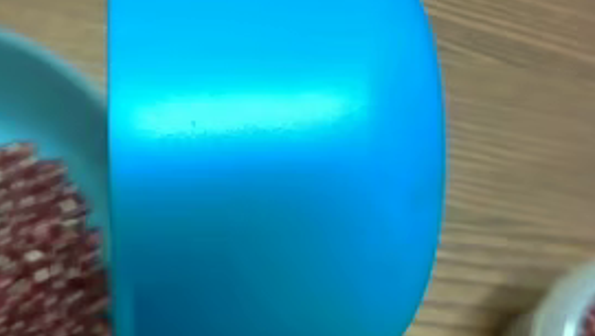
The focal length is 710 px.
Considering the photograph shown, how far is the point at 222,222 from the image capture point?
8.5cm

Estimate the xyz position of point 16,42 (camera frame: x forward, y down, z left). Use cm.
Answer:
(21.6, -4.0, 8.9)

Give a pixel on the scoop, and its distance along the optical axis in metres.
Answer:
(277,152), 0.087 metres

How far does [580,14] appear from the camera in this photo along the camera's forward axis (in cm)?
40.9

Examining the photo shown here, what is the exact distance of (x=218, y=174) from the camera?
85mm

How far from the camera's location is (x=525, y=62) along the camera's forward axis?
39.2 cm

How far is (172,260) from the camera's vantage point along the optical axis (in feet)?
0.276

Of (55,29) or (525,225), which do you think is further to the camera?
(525,225)

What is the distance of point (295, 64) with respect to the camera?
0.297 feet

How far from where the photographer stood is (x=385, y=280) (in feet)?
0.314

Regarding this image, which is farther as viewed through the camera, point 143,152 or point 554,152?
point 554,152

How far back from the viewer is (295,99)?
89 mm

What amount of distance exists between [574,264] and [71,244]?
243mm

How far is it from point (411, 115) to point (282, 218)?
0.022 m

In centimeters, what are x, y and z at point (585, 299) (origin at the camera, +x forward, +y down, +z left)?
(28.2, 4.9, -10.2)

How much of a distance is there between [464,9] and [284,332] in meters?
0.325

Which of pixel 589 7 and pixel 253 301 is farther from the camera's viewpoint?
pixel 589 7
